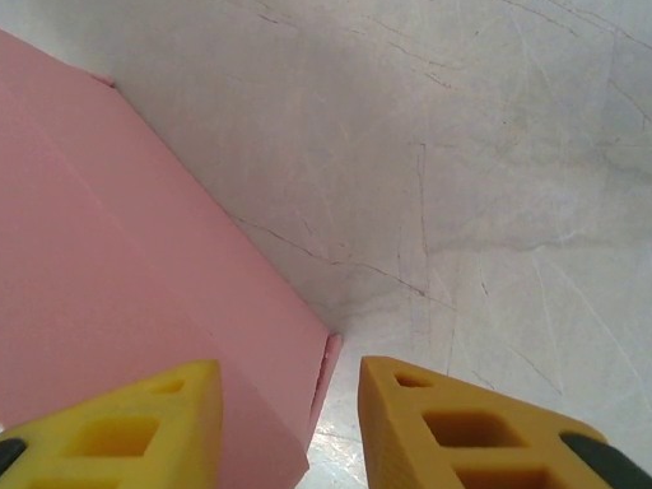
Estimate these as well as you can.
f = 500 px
For alignment with the pink box @ column 65, row 259, what lateral step should the arm take?
A: 5.0 cm to the right B: 5.0 cm to the left
B
Estimate how far from the lens the pink box @ column 65, row 259 is.
A: 11.1 cm B: 7.8 cm
A
